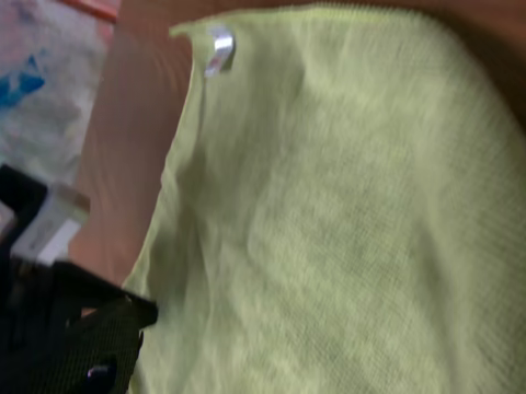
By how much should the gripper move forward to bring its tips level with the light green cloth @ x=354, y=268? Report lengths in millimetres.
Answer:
41 mm
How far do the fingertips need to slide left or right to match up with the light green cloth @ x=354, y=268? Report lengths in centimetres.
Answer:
1.8 cm right
